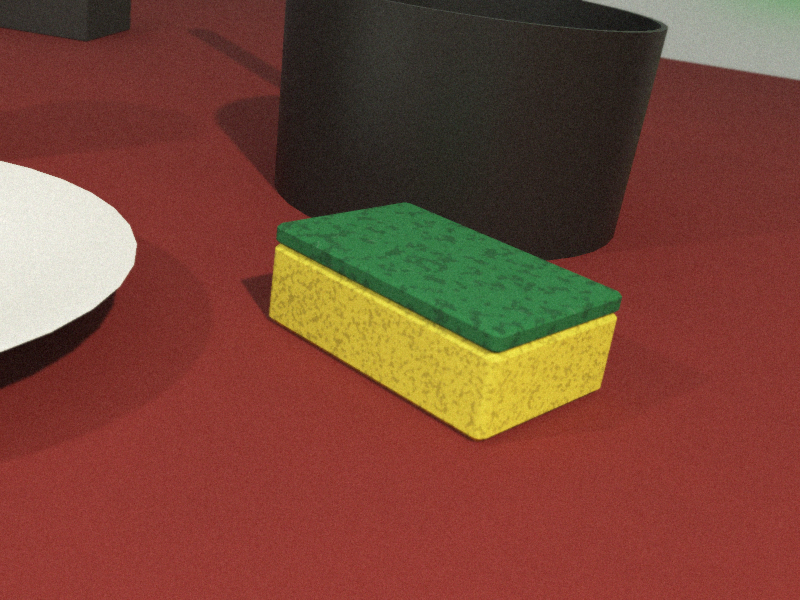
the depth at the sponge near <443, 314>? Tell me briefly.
About 265 mm.
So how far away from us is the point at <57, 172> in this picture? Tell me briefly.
Maybe 434 mm.
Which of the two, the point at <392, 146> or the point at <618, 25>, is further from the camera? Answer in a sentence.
That would be the point at <618, 25>.
